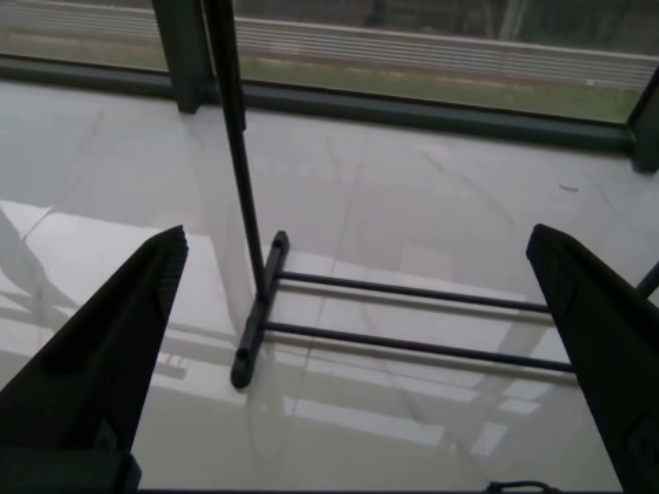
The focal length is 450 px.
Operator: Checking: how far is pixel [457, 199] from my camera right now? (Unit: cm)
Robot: 126
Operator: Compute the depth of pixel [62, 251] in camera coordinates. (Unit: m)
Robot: 1.09
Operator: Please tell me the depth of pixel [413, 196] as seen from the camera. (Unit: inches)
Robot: 50
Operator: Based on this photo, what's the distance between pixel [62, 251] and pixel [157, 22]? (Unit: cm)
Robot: 75
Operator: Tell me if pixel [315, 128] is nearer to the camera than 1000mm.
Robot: No
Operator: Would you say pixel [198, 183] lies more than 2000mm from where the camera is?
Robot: No
